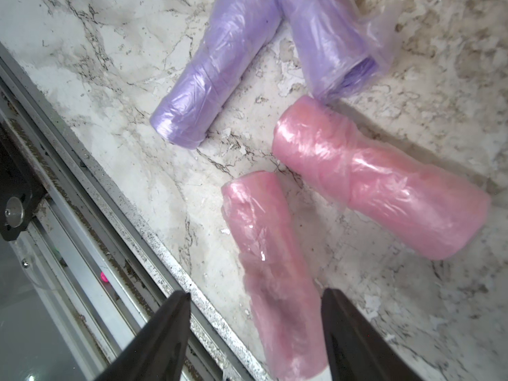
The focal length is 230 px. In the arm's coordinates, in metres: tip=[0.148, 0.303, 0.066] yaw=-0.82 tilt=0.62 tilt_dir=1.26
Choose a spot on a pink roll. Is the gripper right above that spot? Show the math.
Pink roll: pixel (272, 247)
Spot straight below the gripper: (267, 282)
Error right in the image ≈ 0.002 m
Error up in the image ≈ 0.016 m
Image right, in the arm's axes = (cos(yaw), sin(yaw)) = (cos(-0.82), sin(-0.82)) = (0.682, -0.731)
Image up, in the arm's axes = (-sin(yaw), cos(yaw)) = (0.731, 0.682)
Move = error right * image right + error up * image up = 0.002 * (0.682, -0.731) + 0.016 * (0.731, 0.682) = (0.013, 0.009) m
Target = tip + move = (0.148, 0.303) + (0.013, 0.009) = (0.161, 0.312) m
Length of the move = sqrt(0.013^2 + 0.009^2) = 0.016 m
Lined up (within 0.02 m)? 0.016 < 0.02, so yes
